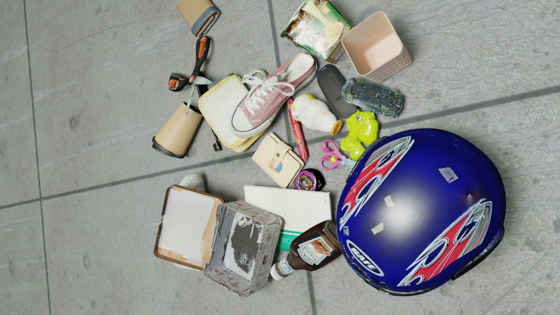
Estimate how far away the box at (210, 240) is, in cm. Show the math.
Opposite edges: (159, 227), (273, 257)
Real size parallel to the image plane ≈ 26.4 cm
Apparent size = √((273 − 159)² + (257 − 227)²) = 118 px
Focal length ≈ 400 px
Depth = focal length × real size ÷ apparent size = 400 × 26.4 ÷ 118 = 89.5 cm
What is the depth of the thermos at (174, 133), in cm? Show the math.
Opposite edges: (191, 105), (167, 155)
Real size parallel to the image plane ≈ 14.1 cm
Apparent size = √((191 − 167)² + (155 − 105)²) = 55 px
Depth = focal length × real size ÷ apparent size = 400 × 14.1 ÷ 55 = 102.5 cm
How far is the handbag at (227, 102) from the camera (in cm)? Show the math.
Opposite edges: (214, 85), (252, 143)
Real size parallel to the image plane ≈ 16.4 cm
Apparent size = √((252 − 214)² + (143 − 85)²) = 69 px
Depth = focal length × real size ÷ apparent size = 400 × 16.4 ÷ 69 = 95.1 cm
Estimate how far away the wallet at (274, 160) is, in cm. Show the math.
Opposite edges: (261, 142), (295, 177)
Real size parallel to the image plane ≈ 11.1 cm
Apparent size = √((295 − 261)² + (177 − 142)²) = 49 px
Depth = focal length × real size ÷ apparent size = 400 × 11.1 ÷ 49 = 90.6 cm
